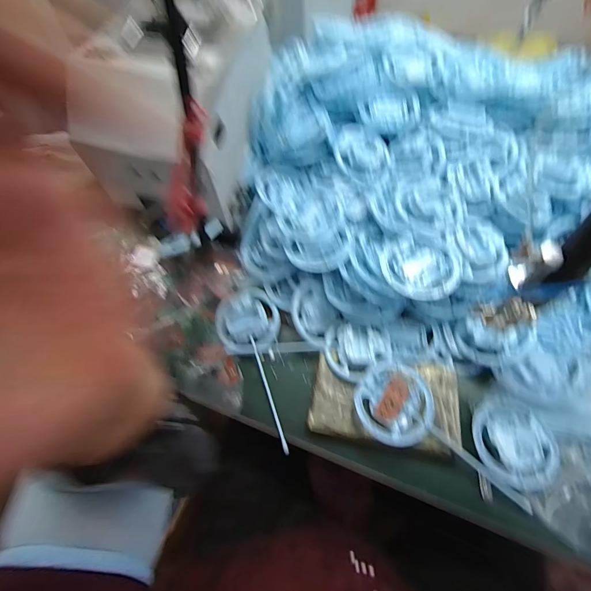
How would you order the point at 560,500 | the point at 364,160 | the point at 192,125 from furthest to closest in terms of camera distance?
the point at 364,160 > the point at 560,500 > the point at 192,125

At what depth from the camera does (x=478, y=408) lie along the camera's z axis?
467mm

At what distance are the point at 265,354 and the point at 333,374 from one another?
0.114 m

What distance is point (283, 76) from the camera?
2.052 feet

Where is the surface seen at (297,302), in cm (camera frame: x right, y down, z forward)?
(0.3, 1.1, 50.7)

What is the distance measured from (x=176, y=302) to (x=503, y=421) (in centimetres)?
48.4

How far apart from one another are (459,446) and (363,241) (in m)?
0.313

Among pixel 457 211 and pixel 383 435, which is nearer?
pixel 383 435

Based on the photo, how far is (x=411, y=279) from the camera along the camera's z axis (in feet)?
1.479

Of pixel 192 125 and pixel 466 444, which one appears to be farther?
pixel 466 444

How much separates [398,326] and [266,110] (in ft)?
1.377

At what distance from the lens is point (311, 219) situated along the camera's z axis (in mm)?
515

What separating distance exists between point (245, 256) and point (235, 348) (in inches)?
6.28

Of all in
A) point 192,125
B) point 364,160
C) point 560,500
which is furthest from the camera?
point 364,160

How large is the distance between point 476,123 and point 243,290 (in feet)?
1.512

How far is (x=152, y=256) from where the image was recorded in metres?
0.508

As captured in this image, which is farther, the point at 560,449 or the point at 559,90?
the point at 559,90

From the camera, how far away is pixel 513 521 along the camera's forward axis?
1.348 ft

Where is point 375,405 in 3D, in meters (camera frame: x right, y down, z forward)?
(0.108, 0.149, 0.443)

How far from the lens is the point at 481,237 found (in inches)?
18.54

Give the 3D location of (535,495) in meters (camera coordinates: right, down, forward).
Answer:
(0.302, 0.252, 0.411)

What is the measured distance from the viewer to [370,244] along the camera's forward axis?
494 mm

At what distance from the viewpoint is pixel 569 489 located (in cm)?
41.1
